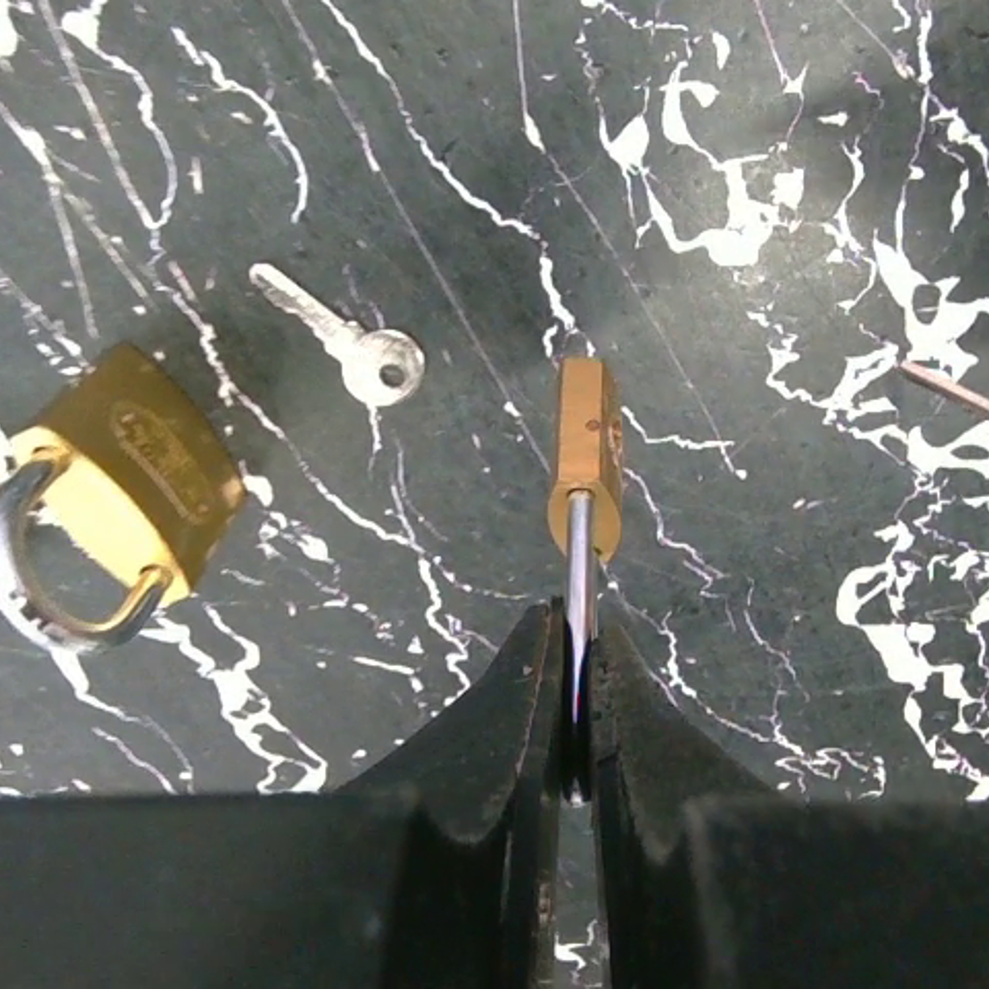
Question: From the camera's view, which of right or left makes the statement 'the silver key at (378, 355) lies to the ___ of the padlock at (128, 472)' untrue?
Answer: left

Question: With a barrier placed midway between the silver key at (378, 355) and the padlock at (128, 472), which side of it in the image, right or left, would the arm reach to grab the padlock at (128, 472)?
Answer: left

